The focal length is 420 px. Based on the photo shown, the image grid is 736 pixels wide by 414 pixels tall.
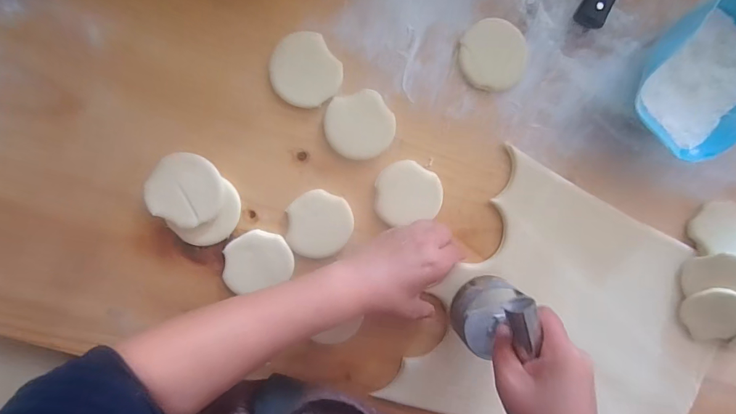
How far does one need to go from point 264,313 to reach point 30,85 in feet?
1.043

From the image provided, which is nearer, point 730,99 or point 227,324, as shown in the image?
point 227,324

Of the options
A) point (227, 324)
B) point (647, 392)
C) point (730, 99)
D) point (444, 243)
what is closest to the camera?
point (227, 324)

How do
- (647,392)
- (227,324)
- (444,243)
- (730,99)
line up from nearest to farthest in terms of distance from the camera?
1. (227,324)
2. (444,243)
3. (730,99)
4. (647,392)

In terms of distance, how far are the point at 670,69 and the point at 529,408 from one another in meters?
0.389

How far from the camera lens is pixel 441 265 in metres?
0.390

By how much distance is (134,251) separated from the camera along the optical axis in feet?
1.407

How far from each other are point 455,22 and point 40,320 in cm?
53.0

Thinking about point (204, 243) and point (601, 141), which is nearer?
point (204, 243)

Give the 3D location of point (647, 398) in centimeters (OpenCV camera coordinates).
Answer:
(34.0, 23.4, 50.8)

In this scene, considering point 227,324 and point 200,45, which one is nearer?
point 227,324

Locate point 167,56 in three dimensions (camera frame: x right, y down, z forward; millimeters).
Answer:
(-199, -149, 414)

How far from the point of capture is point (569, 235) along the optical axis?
0.468 metres

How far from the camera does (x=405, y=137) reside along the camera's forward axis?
444 millimetres

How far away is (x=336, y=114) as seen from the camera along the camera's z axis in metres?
0.431

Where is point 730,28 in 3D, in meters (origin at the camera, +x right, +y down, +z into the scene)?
(0.389, -0.192, 0.449)

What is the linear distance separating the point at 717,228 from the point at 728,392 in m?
0.226

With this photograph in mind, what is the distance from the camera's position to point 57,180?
0.408 meters

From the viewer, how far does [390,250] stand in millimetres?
391

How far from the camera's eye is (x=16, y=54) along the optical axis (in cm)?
39.6

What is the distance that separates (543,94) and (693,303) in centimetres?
29.3

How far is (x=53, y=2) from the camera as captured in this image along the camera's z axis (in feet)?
1.300

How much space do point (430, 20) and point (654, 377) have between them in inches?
19.46
